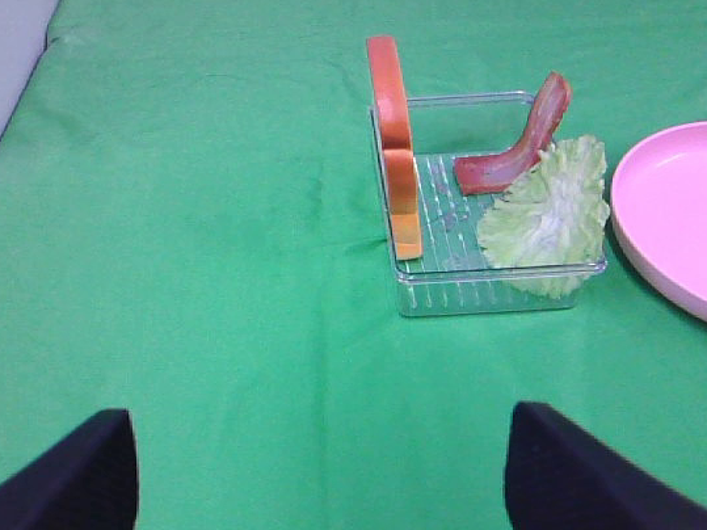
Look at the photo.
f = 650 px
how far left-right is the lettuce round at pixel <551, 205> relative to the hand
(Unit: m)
0.172 m to the right.

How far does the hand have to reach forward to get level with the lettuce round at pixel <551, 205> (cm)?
35.1 cm.

